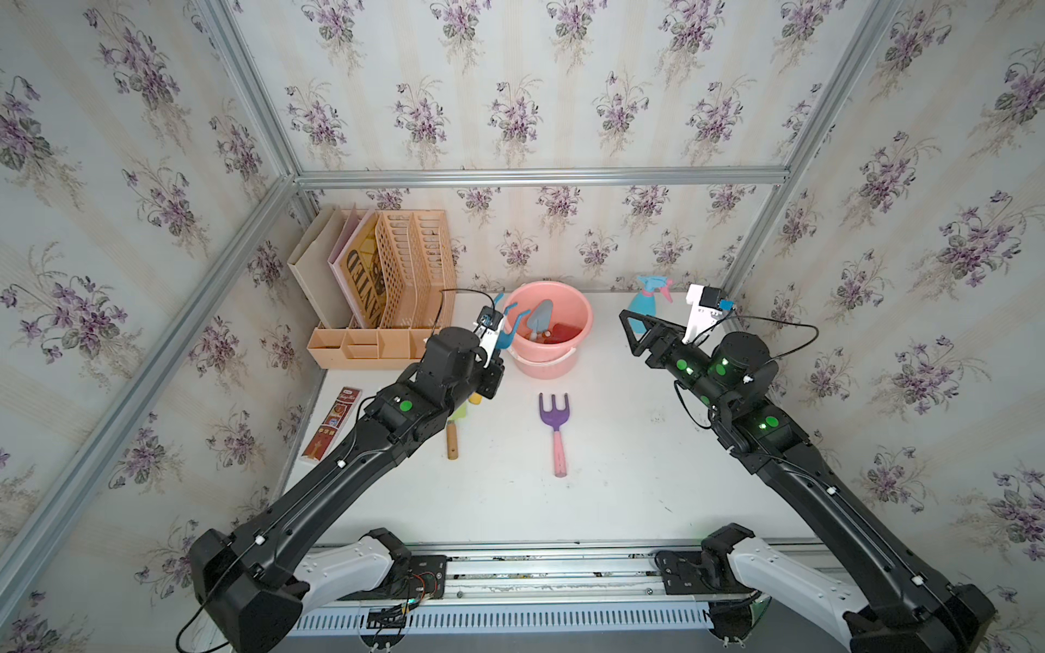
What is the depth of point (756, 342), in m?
0.509
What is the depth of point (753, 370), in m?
0.477
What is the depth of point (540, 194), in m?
1.042
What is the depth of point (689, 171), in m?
0.977
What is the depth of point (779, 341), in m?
1.061
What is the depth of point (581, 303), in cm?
96.6
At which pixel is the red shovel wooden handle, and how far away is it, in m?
(560, 332), 0.996 m
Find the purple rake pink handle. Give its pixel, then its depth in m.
(556, 416), 0.954 m
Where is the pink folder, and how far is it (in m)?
(353, 226), 0.950 m
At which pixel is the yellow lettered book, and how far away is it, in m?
(362, 269), 0.971 m
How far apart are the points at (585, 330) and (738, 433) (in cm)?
43.9
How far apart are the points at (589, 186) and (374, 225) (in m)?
0.557
